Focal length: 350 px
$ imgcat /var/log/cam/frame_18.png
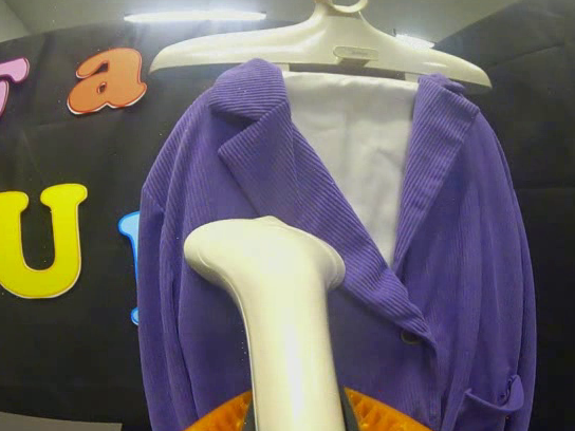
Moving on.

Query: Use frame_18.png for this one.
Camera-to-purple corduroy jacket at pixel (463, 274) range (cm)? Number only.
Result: 27.5
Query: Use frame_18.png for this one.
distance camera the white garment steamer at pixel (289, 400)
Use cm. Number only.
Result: 10.5
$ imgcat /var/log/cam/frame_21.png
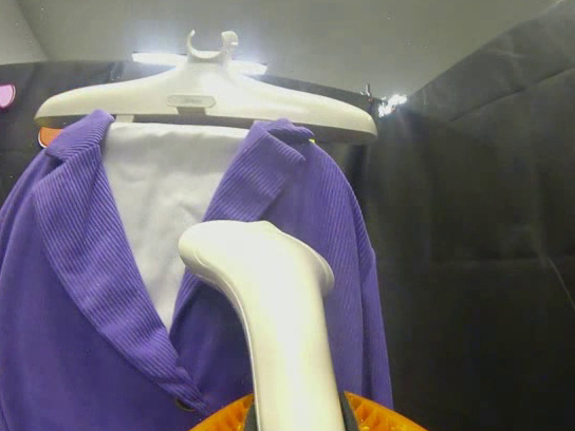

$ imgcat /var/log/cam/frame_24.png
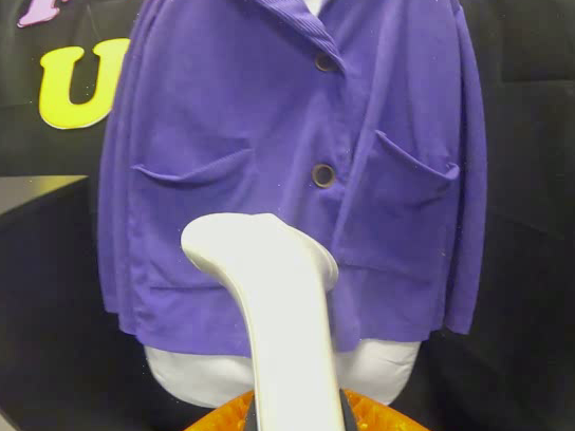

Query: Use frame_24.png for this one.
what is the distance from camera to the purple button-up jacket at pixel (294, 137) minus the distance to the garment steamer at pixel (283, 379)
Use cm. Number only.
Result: 21.2
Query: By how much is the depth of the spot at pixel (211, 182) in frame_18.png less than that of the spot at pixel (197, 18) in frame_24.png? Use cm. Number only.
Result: 5.0
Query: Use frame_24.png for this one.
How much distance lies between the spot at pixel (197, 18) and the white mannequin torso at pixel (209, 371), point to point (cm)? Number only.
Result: 45.4
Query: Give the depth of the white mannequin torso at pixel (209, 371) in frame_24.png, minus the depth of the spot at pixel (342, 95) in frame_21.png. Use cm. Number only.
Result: -84.9
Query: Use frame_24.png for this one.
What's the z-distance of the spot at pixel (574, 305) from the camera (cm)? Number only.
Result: 48.4
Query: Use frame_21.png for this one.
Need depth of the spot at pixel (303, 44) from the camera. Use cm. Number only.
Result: 243.6
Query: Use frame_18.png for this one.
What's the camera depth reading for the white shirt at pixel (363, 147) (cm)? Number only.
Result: 29.3
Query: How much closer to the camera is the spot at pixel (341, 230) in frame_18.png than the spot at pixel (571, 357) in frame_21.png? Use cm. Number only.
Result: 11.3
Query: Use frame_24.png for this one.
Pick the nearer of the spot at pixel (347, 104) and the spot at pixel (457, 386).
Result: spot at pixel (347, 104)
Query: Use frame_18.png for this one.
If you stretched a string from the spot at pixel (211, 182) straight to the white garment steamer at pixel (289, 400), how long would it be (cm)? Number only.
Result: 19.0
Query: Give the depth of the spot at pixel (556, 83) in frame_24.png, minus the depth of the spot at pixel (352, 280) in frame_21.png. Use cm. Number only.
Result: 26.4
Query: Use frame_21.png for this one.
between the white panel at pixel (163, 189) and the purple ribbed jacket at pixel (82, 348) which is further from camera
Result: white panel
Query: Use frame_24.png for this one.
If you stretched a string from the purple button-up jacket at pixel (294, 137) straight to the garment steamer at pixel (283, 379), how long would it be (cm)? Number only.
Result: 26.2
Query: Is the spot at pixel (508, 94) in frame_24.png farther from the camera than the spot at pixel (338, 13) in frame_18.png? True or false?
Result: True.
